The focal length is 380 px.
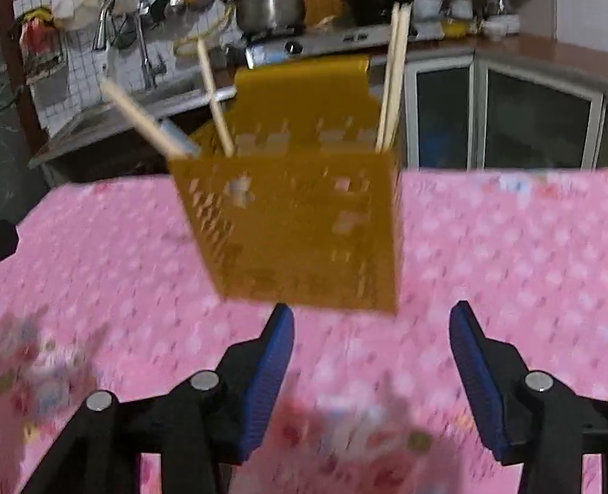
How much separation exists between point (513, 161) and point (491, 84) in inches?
11.72

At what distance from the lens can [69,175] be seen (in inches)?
39.59

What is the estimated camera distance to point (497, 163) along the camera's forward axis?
4.191 ft

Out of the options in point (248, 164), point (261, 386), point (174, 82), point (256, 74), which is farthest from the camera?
point (174, 82)

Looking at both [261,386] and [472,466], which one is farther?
[472,466]

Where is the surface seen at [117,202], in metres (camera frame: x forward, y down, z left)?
(0.498, -0.058, 0.276)

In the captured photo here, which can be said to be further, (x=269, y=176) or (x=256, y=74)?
(x=256, y=74)

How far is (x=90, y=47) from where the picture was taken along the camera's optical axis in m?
1.208

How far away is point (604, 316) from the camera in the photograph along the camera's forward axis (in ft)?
0.692

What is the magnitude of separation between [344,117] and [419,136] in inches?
43.82

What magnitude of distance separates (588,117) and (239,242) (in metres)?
1.027

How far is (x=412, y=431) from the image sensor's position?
193mm

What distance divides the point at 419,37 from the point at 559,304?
1.169 meters

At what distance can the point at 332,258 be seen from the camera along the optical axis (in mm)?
250

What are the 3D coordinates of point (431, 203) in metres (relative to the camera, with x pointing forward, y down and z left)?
(0.366, -0.044, -0.131)

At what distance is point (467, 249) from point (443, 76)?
1.082 metres

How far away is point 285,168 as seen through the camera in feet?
0.713

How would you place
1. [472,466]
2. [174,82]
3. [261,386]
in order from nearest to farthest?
[261,386]
[472,466]
[174,82]

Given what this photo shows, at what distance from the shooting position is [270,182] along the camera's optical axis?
227 millimetres

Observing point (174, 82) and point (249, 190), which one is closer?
point (249, 190)

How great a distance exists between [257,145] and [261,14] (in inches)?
39.31

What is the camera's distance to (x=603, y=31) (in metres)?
0.966

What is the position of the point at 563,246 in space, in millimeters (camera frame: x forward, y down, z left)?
(279, 4, -231)
